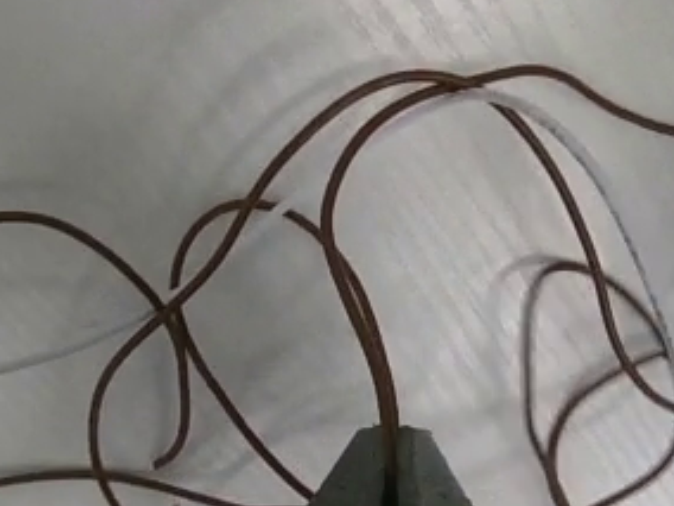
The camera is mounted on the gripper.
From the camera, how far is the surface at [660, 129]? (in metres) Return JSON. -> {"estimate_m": 0.177}
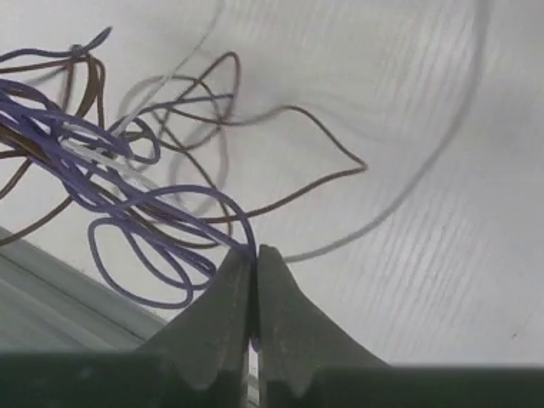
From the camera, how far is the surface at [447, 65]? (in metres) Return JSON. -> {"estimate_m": 0.237}
